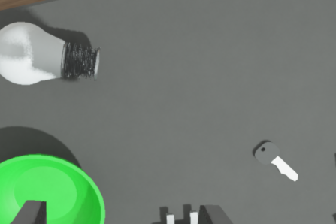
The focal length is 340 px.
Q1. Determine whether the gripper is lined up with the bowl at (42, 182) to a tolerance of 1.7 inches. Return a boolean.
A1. False

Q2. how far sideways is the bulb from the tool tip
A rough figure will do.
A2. Left: 2 inches

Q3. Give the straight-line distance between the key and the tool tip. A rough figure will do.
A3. About 8 inches

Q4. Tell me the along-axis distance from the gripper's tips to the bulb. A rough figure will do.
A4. About 4 inches

